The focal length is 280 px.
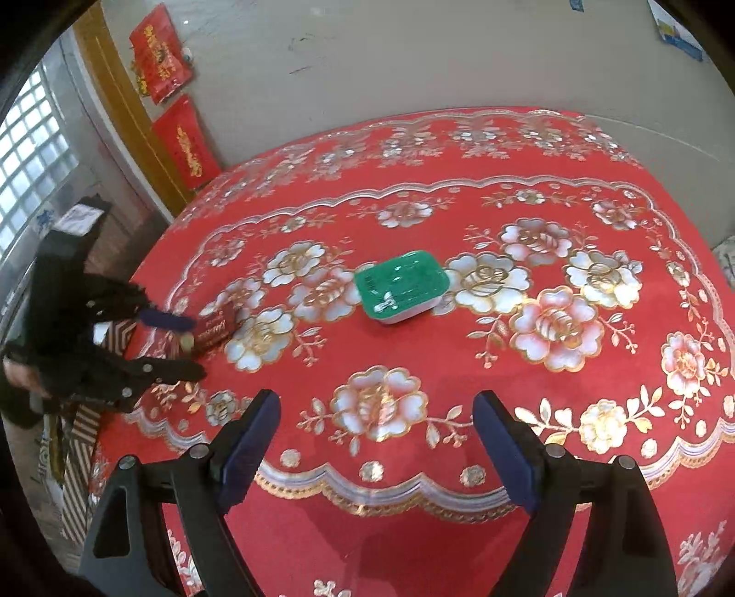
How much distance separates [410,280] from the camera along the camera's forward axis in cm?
16.7

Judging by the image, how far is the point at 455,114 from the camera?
387mm

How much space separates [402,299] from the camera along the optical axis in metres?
0.161

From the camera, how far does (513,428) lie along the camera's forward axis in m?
0.080

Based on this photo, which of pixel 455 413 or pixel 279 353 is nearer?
pixel 455 413

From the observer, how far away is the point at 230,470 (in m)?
0.065

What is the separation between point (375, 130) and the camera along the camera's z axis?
41.4 cm

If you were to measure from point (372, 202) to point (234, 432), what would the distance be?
0.243m

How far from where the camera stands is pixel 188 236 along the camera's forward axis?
0.375 m

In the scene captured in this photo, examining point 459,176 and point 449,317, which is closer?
point 449,317

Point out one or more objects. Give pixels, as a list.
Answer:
- beige wall (413,60)

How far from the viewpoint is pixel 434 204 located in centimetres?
23.8

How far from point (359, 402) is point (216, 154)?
2.388ft

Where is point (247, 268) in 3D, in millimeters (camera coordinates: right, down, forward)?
(-126, -47, 257)

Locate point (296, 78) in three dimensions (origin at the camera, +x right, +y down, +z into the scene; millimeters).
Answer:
(-156, -475, 400)

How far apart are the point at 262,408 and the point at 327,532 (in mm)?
79

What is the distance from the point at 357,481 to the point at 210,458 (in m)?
0.082

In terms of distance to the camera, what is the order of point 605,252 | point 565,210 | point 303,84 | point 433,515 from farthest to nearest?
1. point 303,84
2. point 565,210
3. point 605,252
4. point 433,515
